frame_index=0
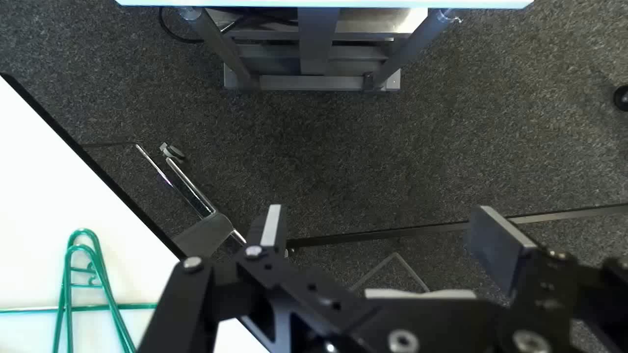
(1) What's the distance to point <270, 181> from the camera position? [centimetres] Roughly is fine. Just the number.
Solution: 126
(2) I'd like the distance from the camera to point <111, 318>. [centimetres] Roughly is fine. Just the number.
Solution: 51
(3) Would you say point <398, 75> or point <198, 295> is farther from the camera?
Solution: point <398, 75>
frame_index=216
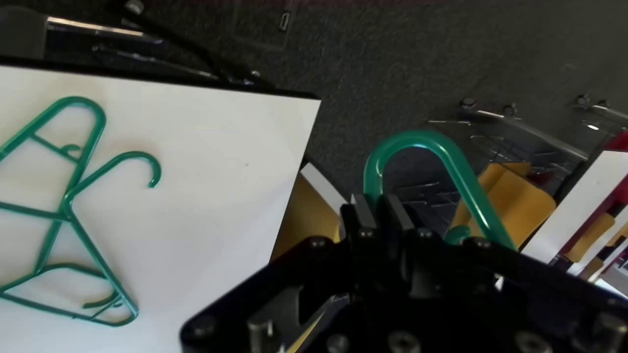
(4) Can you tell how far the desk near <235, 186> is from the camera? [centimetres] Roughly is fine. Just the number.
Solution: 49
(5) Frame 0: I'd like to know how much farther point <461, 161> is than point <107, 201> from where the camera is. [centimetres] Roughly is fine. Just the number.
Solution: 77
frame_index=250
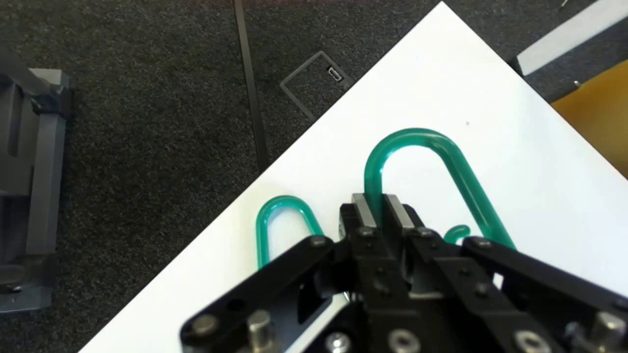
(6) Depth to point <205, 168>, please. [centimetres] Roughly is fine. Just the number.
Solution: 101
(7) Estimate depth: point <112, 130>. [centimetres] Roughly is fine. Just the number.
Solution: 98
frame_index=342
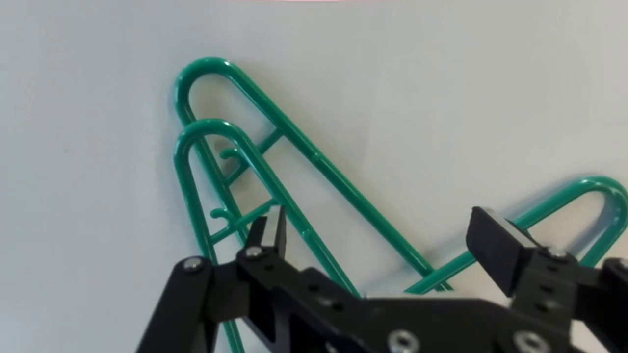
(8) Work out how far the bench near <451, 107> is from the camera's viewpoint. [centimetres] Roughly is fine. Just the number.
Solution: 20
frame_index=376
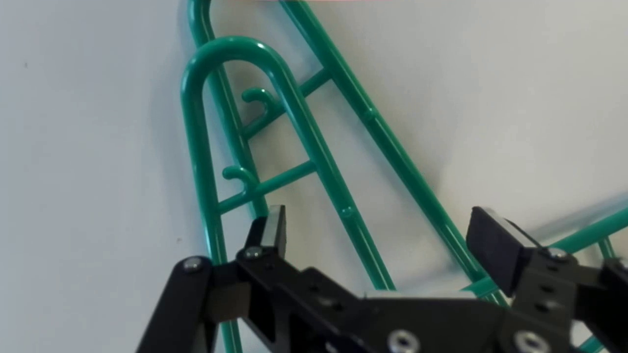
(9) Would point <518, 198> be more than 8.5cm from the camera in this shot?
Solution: Yes.
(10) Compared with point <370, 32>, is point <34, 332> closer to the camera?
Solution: No.
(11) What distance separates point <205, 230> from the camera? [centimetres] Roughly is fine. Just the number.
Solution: 16
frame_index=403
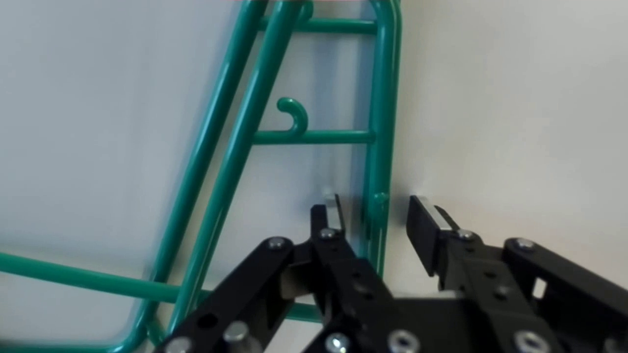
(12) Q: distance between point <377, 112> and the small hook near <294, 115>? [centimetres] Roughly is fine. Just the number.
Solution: 4
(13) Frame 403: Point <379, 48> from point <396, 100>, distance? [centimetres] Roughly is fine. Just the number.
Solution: 2
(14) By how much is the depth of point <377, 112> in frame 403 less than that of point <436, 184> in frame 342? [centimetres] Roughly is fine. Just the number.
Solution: 6
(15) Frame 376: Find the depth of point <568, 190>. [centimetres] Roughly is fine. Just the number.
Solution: 17
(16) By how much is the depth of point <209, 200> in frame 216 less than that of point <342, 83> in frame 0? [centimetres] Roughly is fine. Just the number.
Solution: 71
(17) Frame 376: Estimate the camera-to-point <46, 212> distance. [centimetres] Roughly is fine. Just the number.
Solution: 17
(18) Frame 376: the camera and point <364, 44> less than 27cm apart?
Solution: Yes.
